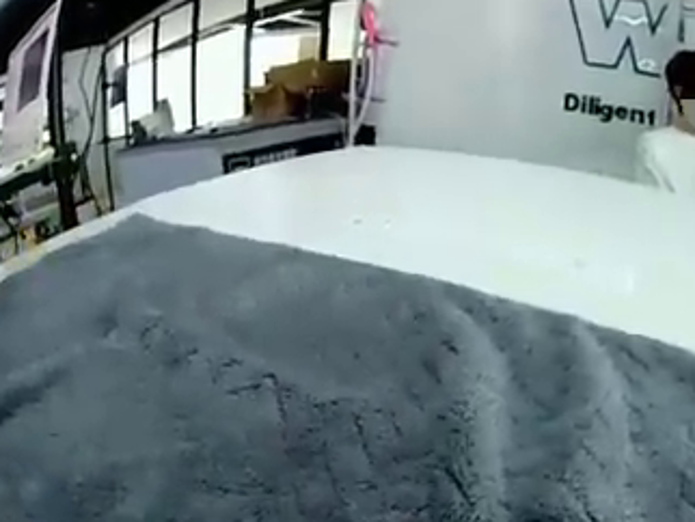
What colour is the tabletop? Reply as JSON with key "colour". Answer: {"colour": "white"}
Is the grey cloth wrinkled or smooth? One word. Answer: Wrinkled
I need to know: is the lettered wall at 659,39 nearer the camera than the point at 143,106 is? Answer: Yes.
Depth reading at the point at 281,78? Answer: About 10.0 ft.
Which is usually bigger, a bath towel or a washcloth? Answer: A bath towel is usually bigger than a washcloth.
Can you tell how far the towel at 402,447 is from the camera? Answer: About 0.5 ft.
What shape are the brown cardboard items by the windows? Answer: They are boxy, with flat sides.
